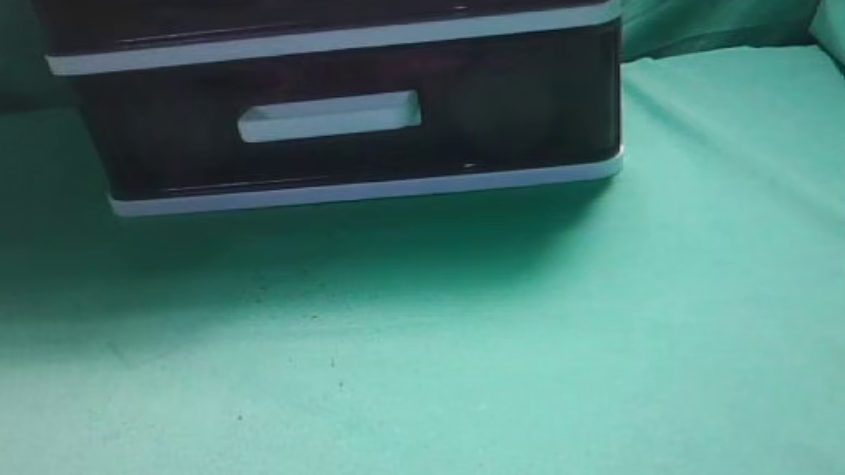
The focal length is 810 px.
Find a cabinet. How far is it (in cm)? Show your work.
Location: (362, 179)
Edges: (73, 94), (620, 94)
Size in the image = 620 - 73 = 547 px
Physical size ≈ 31.9 cm
Depth = focal length * physical size / size in the image = 810 * 31.9 / 547 = 47.2 cm
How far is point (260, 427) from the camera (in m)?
0.348
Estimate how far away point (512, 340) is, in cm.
37.9
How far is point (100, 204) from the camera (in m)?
0.541
